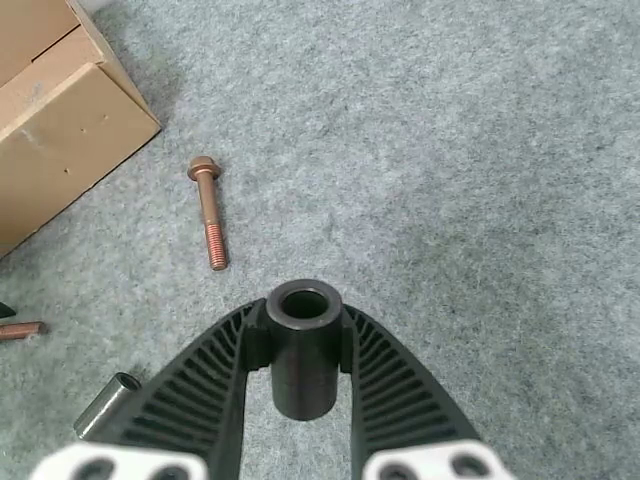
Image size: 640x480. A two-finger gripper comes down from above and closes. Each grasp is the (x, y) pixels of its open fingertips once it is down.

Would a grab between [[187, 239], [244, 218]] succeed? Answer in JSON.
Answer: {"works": true}

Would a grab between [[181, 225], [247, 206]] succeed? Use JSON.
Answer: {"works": true}

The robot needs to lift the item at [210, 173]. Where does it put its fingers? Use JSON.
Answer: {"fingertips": [[190, 216], [235, 200]]}

